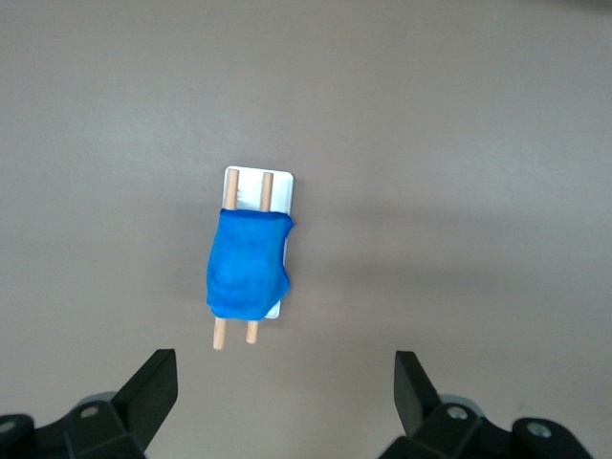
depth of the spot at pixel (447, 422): 10.3 centimetres
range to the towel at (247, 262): 48.9 centimetres
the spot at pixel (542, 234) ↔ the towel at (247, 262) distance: 48.5 centimetres
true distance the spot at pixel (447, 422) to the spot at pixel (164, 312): 59.6 centimetres
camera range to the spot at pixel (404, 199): 59.9 centimetres
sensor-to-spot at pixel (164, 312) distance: 62.3 centimetres
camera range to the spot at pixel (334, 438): 65.7 centimetres
